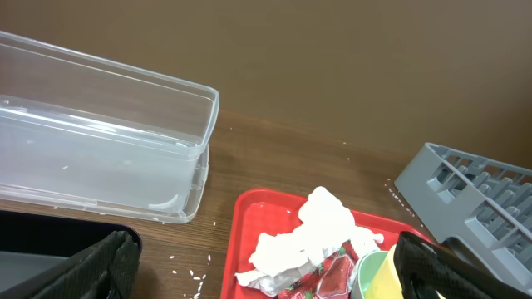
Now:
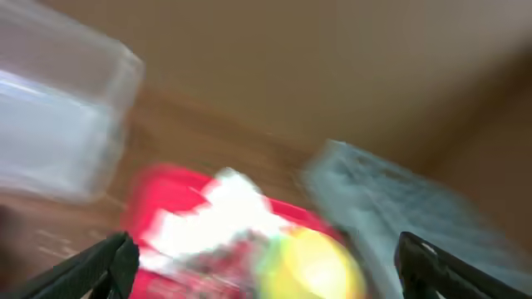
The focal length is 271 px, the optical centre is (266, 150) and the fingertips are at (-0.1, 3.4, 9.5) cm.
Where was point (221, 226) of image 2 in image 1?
[314, 242]
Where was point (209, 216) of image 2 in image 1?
[302, 233]
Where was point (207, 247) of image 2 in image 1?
[302, 264]
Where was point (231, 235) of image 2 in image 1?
[324, 251]
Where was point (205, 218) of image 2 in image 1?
[298, 235]
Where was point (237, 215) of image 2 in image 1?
[328, 229]
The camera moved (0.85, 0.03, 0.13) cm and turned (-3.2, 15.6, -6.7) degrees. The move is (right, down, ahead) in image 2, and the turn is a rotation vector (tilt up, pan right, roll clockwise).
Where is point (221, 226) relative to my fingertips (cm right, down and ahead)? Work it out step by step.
Same point in image 1: (314, 242)
Lens distortion: small
Corrected for the turn = (314, 242) rotated by (3.2, -15.6, 6.7) degrees = (230, 225)
Parallax in x = 230 - 221 = 9 px, too small to triangulate
Depth ≈ 30.1 cm
Right of the camera ≈ -5.0 cm
Down from the camera ≈ 8.6 cm
From the fingertips = (right, down, depth) - fingertips = (-5.0, 8.6, 30.1) - (-0.1, 3.4, 9.5) = (-4.9, 5.2, 20.6) cm
Between the fingers? no
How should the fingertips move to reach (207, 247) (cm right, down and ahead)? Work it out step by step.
Same point in image 1: (302, 264)
Lens distortion: small
Corrected for the turn = (302, 264) rotated by (3.2, -15.6, 6.7) degrees = (215, 246)
Parallax in x = 215 - 207 = 8 px, too small to triangulate
Depth ≈ 26.5 cm
Right of the camera = (x - centre x) · depth / focal length = (207 - 266) · 26.5 / 271 = -5.8 cm
Down from the camera = (y - centre y) · depth / focal length = (247 - 150) · 26.5 / 271 = 9.5 cm
From the fingertips = (right, down, depth) - fingertips = (-5.8, 9.5, 26.5) - (-0.1, 3.4, 9.5) = (-5.7, 6.1, 17.0) cm
Between the fingers? no
